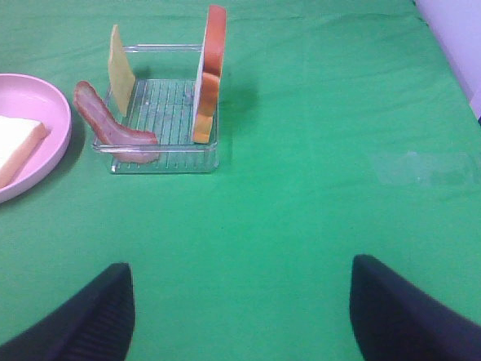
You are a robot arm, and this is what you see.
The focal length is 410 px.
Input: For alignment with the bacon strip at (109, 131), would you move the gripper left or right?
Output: left
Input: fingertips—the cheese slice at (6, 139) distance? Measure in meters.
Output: 0.432
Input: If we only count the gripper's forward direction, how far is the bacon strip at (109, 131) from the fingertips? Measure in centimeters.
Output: 33.8
